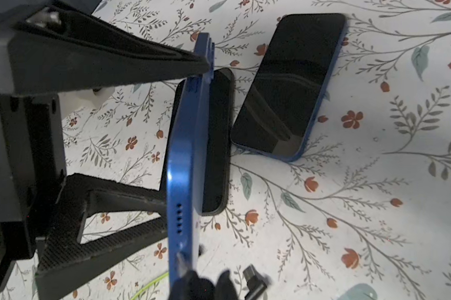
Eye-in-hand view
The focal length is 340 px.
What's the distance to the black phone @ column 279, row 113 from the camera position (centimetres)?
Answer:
30.7 cm
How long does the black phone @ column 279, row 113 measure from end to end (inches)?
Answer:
5.7 in
